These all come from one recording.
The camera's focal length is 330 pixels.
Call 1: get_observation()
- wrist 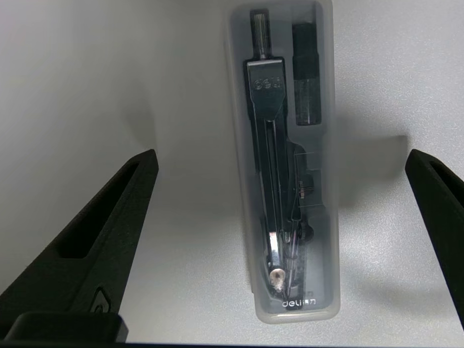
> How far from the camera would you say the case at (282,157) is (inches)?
5.1 inches.
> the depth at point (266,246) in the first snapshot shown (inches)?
5.5 inches.
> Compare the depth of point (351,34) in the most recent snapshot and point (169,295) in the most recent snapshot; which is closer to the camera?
Point (351,34) in the most recent snapshot.
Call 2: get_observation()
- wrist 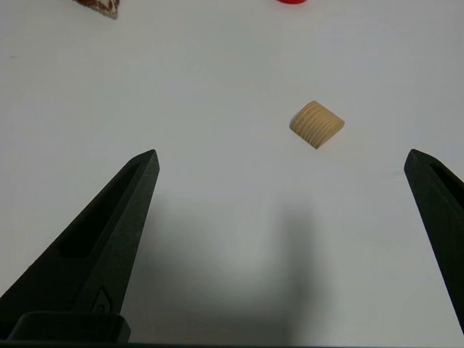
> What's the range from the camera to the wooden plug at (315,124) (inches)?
10.0 inches.
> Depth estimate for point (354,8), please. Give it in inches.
15.9 inches.
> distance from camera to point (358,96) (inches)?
11.9 inches.
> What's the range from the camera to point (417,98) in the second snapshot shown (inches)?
12.2 inches.
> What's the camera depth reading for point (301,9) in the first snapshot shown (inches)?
4.8 inches.
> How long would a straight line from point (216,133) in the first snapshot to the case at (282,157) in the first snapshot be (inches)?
1.2 inches.
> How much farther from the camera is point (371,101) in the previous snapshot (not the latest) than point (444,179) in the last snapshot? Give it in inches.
1.2 inches.
